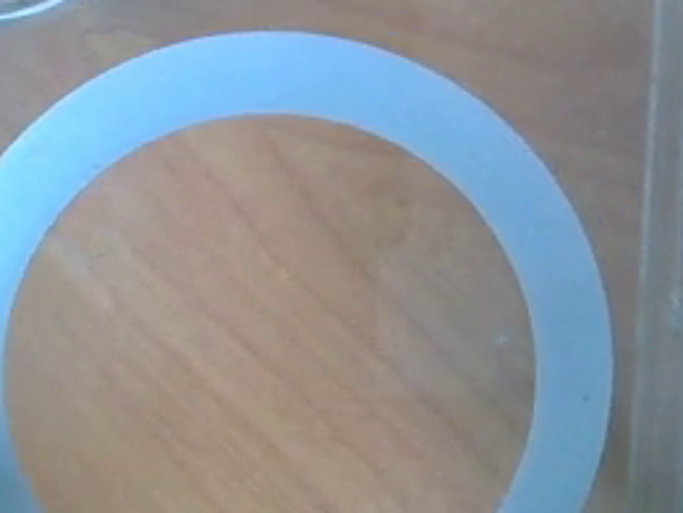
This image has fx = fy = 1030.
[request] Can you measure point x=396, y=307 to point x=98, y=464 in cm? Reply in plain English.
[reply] 8.6 cm
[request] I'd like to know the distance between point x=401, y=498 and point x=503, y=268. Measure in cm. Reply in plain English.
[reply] Approximately 3.4 cm.
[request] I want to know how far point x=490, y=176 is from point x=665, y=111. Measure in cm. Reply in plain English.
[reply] Looks like 2.3 cm.
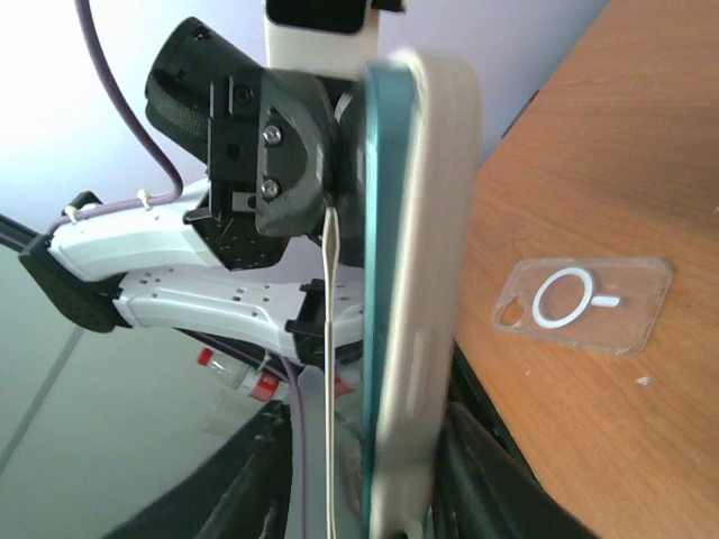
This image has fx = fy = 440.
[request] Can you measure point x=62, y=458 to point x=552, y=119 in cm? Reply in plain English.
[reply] 109.6 cm
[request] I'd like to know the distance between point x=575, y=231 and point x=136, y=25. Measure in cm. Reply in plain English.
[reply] Approximately 61.0 cm.
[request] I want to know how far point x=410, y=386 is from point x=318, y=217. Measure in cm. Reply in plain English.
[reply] Looks like 8.2 cm.
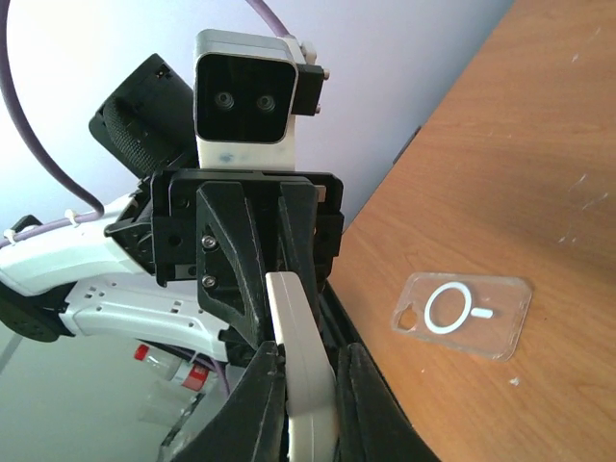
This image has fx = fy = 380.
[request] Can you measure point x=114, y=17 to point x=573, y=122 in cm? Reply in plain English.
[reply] 63.4 cm
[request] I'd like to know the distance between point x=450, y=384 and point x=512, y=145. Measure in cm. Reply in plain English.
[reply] Approximately 27.8 cm.
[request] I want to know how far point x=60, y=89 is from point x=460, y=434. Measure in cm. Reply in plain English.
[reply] Looks like 70.8 cm.
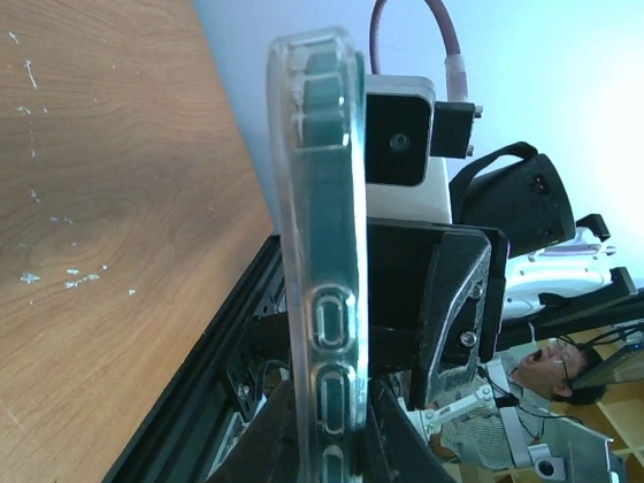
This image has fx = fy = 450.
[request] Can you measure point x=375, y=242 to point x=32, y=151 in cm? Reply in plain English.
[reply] 23.1 cm
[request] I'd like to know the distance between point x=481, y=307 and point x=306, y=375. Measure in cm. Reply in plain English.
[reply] Approximately 14.8 cm.
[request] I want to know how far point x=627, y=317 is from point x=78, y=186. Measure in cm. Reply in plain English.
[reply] Looks like 82.6 cm.
